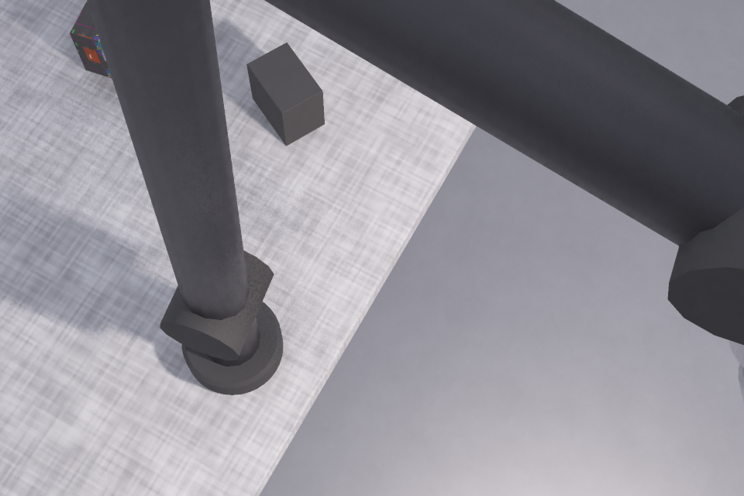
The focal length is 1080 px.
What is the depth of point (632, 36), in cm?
207.5
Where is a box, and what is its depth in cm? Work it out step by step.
Position in the image: (286, 94)
Endpoints: (260, 56), (312, 130)
Apparent size = √((312 - 260)² + (130 - 56)²) = 90 px
Actual size ≈ 10.0 cm
Depth = focal length × actual size / apparent size = 1080 × 10.0 / 90 = 120.0 cm
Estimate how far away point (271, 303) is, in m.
1.127
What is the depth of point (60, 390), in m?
1.089
